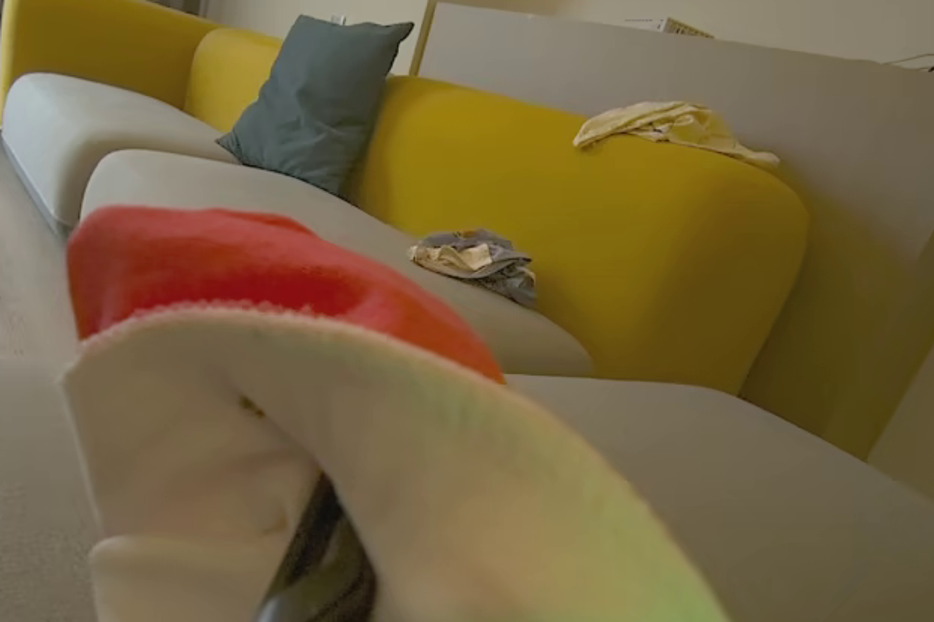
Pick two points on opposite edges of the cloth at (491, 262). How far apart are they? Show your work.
True span ≈ 18.7 cm
Endpoints: (424, 238), (535, 278)
Apparent span = √((535 - 424)² + (278 - 238)²) = 118 px
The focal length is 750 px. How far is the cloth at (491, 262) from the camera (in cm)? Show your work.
Distance from the camera = focal length · true span / apparent span = 750 · 18.7 / 118 = 118.9 cm
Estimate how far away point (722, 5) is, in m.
1.69
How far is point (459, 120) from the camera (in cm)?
148.9
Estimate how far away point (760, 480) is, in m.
0.73
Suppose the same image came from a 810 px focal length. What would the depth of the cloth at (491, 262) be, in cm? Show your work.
Distance from the camera = focal length · true span / apparent span = 810 · 18.7 / 118 = 128.4 cm
